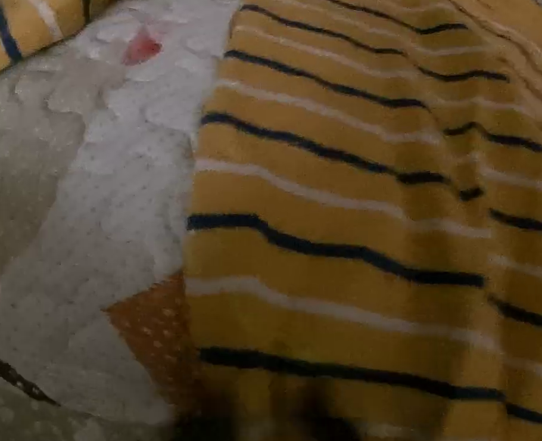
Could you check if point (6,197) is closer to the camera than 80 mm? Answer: no
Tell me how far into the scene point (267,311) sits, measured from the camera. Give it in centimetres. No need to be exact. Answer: 11
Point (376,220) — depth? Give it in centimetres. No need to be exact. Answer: 13
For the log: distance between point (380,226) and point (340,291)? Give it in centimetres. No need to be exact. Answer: 3
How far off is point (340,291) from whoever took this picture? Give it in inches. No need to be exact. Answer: 5
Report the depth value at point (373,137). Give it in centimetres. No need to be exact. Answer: 15
